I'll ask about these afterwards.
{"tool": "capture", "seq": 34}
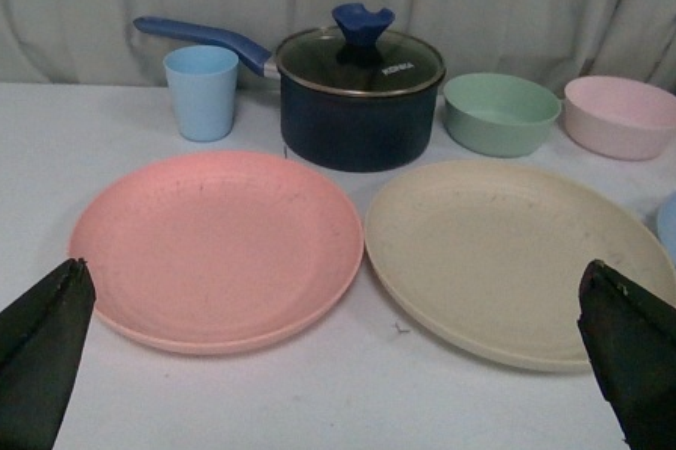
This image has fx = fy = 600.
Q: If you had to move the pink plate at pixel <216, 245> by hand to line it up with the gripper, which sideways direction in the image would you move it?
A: right
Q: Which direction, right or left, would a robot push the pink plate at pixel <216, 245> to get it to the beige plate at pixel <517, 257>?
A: right
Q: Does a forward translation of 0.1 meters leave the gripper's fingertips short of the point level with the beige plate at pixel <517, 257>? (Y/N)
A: Y
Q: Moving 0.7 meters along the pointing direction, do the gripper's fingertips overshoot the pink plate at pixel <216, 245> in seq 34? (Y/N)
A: Y
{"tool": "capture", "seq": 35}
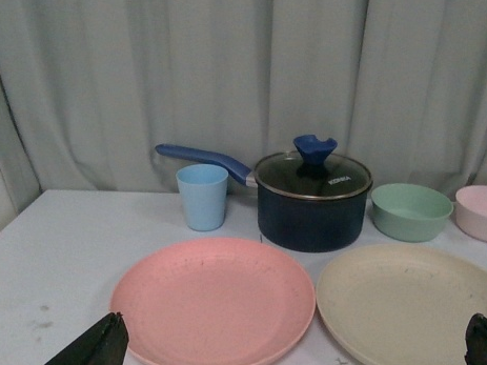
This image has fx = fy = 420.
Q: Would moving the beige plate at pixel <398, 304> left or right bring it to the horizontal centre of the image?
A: left
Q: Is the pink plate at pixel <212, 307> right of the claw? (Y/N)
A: N
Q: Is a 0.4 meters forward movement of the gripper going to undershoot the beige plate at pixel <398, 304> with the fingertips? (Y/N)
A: N
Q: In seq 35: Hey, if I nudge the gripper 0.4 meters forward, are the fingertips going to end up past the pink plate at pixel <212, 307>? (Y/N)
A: Y
